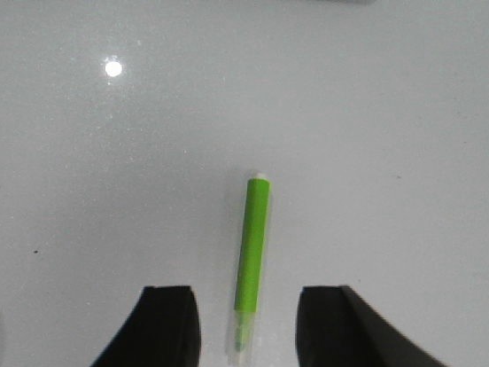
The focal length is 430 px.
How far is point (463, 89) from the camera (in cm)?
35.2
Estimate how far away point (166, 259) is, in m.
0.315
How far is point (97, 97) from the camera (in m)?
0.335
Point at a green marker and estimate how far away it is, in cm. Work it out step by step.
Location: (259, 185)
Endpoints: (239, 262), (261, 264)
Size in the image = sqrt((261 - 239)**2 + (264 - 262)**2) = 22 px
Physical size ~ 1.5 cm
Depth = focal length * physical size / size in the image = 430 * 1.5 / 22 = 29.3 cm
